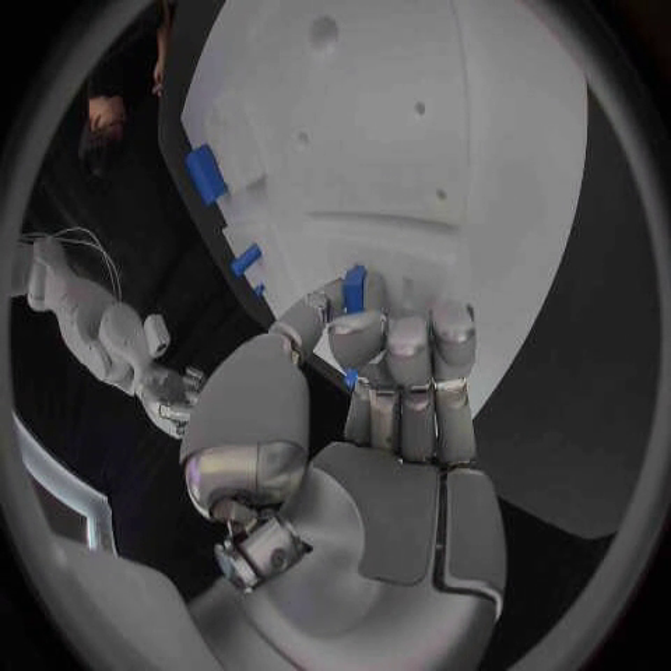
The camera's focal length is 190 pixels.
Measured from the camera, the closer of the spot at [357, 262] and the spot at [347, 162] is the spot at [347, 162].
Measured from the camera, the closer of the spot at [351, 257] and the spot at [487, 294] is the spot at [487, 294].
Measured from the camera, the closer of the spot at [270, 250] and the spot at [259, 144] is the spot at [259, 144].
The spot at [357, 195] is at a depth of 0.096m.
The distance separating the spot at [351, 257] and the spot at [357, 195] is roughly 0.039m.
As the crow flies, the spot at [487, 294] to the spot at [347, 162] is 0.096m.
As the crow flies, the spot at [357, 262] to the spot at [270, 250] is 0.117m.
